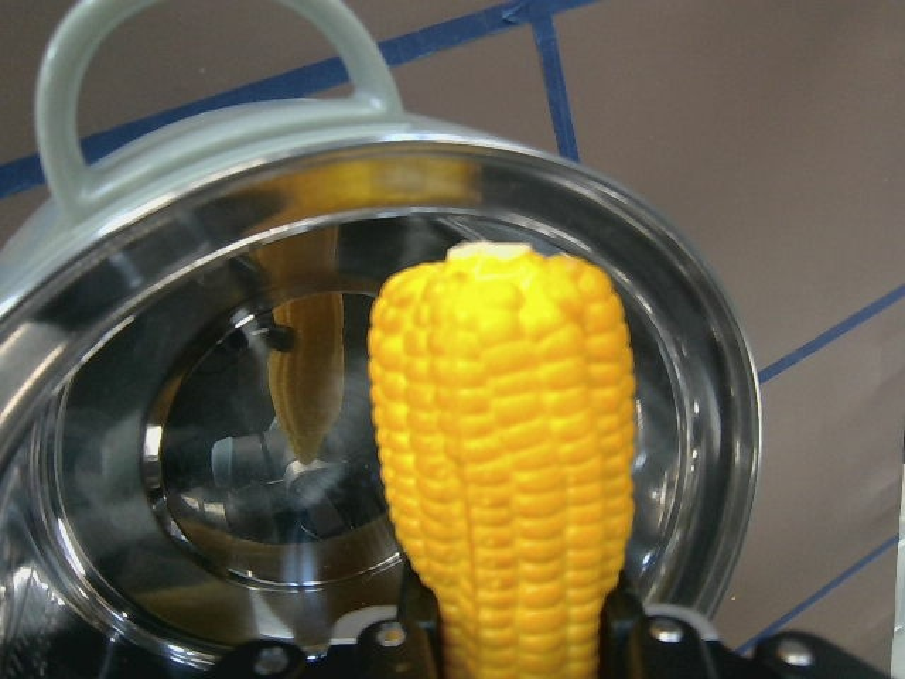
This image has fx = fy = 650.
### How far apart are the jaw tips and the corn @ (504, 381)?
The gap is 6.9 cm.

